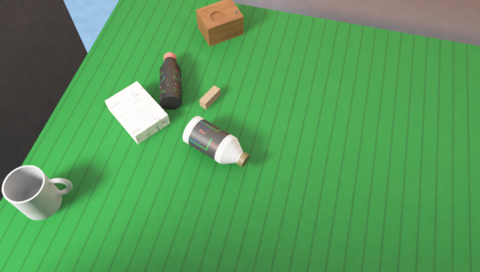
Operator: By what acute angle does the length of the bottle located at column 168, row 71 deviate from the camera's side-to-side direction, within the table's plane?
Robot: 84 degrees
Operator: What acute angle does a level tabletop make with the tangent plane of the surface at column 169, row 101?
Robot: 90 degrees
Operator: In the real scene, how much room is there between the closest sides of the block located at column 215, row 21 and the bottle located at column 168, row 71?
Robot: 9.7 centimetres
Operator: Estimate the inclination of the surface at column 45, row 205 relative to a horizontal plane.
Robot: 90 degrees
